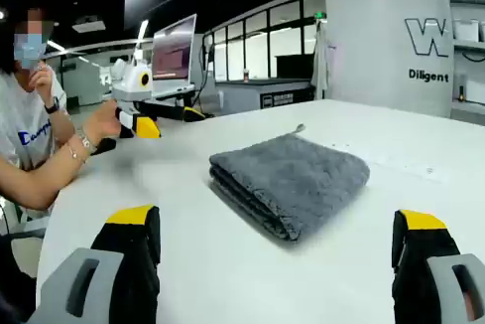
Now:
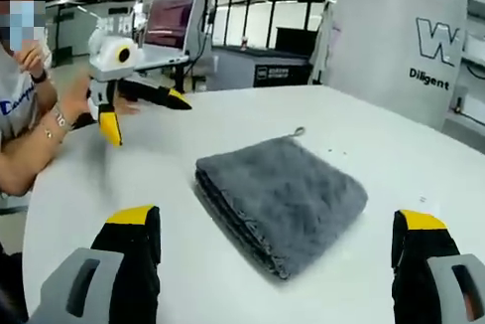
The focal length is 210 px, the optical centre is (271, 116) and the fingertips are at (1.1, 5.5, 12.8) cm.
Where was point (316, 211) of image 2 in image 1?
[319, 180]
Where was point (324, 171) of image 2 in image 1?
[325, 153]
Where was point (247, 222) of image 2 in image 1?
[255, 191]
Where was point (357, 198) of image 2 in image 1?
[358, 169]
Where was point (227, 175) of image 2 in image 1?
[236, 161]
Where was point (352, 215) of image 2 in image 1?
[355, 183]
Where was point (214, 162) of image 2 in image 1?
[225, 155]
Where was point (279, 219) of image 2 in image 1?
[285, 187]
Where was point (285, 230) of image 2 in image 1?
[291, 195]
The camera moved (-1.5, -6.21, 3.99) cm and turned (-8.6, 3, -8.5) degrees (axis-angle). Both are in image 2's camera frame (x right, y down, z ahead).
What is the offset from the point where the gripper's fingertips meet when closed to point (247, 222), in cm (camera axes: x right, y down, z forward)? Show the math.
Match in image 1: (255, 191)
Lens distortion: too large to triangulate
Depth ≈ 20.0 cm
Right of the camera ≈ -2.5 cm
Down from the camera ≈ 11.1 cm
Offset = (right, down, depth) - fingertips = (-2.5, 11.1, 20.0) - (1.1, 5.5, 12.8) = (-3.6, 5.6, 7.2) cm
Is that point where the fingertips would close? no
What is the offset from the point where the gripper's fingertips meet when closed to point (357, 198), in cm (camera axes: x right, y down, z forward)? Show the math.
Match in image 1: (358, 169)
Lens distortion: too large to triangulate
Depth ≈ 25.2 cm
Right of the camera ≈ 11.6 cm
Down from the camera ≈ 11.1 cm
Offset = (right, down, depth) - fingertips = (11.6, 11.1, 25.2) - (1.1, 5.5, 12.8) = (10.5, 5.6, 12.4) cm
Is that point where the fingertips would close? no
